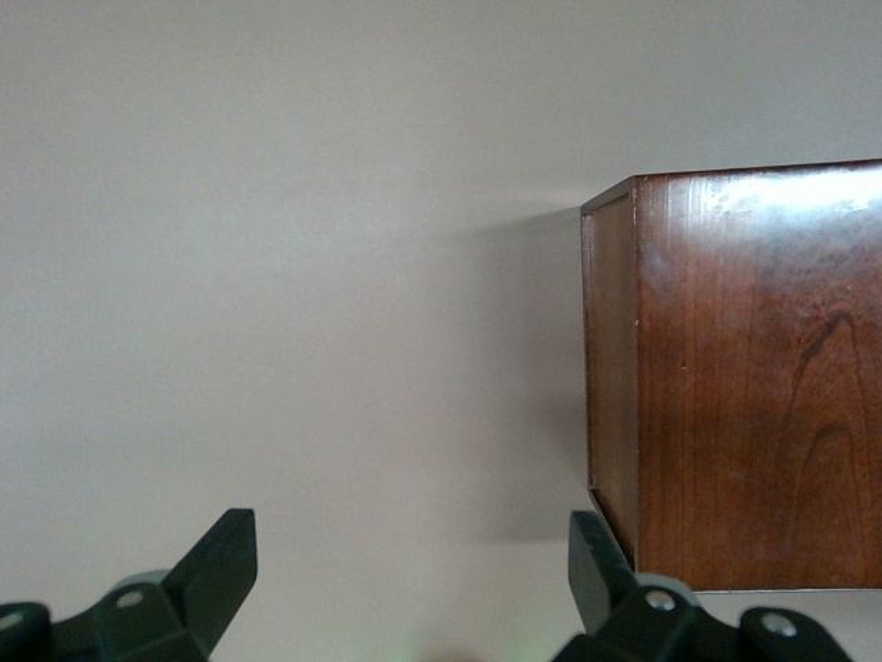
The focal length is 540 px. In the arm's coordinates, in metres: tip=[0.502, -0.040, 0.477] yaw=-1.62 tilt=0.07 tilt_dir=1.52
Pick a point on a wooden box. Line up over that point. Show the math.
Wooden box: pixel (733, 282)
Where the gripper would land: (463, 353)
Error right in the picture ≈ 0.217 m
Error up in the picture ≈ 0.079 m
Picture right, in the arm's axes = (cos(yaw), sin(yaw)) = (cos(-1.62), sin(-1.62)) = (-0.049, -0.999)
Picture up, in the arm's axes = (-sin(yaw), cos(yaw)) = (0.999, -0.049)
Move = error right · picture right + error up · picture up = 0.217 · (-0.049, -0.999) + 0.079 · (0.999, -0.049) = (0.068, -0.221) m
New position = tip + move = (0.502, -0.040) + (0.068, -0.221) = (0.570, -0.261) m
Length of the move = √(0.068² + (-0.221)²) = 0.231 m
Lined up already (within 0.02 m)? 0.231 ≥ 0.02, so no
